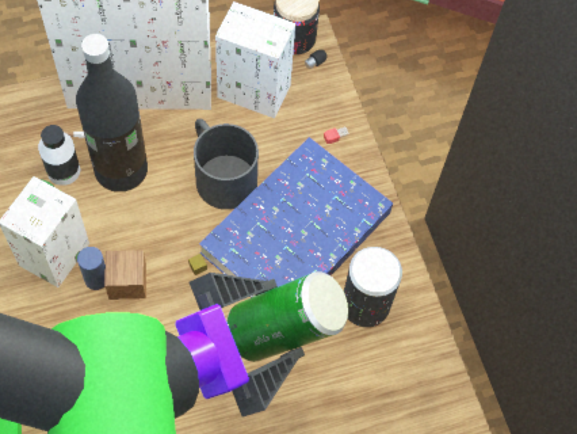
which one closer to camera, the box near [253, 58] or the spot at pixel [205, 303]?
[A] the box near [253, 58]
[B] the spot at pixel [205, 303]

B

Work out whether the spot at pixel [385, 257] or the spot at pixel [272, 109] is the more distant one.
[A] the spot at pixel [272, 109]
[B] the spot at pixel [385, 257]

A

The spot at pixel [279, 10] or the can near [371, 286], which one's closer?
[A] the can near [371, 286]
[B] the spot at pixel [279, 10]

A

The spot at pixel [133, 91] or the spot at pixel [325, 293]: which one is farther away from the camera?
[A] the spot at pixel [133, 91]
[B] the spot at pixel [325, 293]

A

